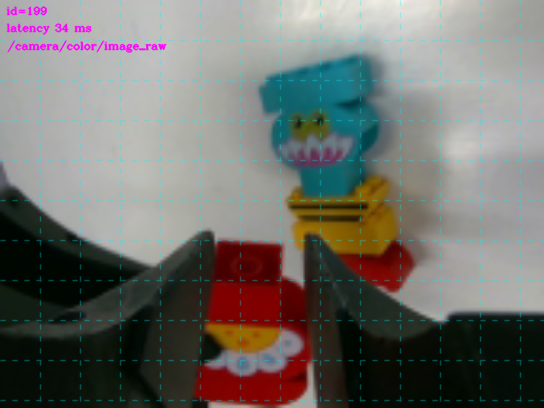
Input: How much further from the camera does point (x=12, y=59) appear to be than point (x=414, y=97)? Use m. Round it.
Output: 0.24
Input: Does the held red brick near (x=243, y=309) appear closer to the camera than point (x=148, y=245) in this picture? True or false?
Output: true
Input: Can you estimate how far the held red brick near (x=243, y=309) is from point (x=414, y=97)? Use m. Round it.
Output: 0.16
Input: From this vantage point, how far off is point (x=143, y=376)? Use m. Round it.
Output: 0.07
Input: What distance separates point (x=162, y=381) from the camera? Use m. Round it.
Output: 0.09
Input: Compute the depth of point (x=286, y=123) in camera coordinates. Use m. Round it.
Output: 0.26
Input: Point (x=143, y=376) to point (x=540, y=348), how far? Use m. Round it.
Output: 0.06
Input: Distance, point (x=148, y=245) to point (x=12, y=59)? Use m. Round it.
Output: 0.28
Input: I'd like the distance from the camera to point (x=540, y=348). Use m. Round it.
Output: 0.03
